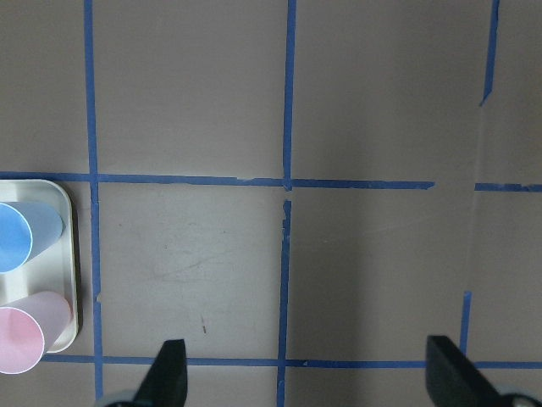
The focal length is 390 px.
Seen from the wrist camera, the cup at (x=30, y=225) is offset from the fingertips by 26.8 cm left.
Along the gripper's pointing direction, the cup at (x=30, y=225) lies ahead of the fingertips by 25.0 cm.
